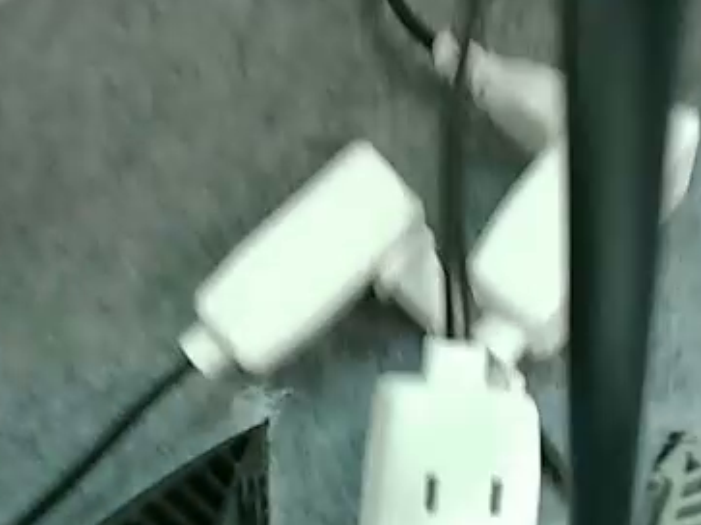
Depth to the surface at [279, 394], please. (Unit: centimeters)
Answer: 19.5 cm.
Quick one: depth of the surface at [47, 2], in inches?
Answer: 9.3 in.
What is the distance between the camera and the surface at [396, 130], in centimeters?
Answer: 21.0 cm.
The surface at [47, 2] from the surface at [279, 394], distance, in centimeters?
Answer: 12.5 cm.
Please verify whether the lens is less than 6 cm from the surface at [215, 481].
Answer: No.
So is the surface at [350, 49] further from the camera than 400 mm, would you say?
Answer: No.
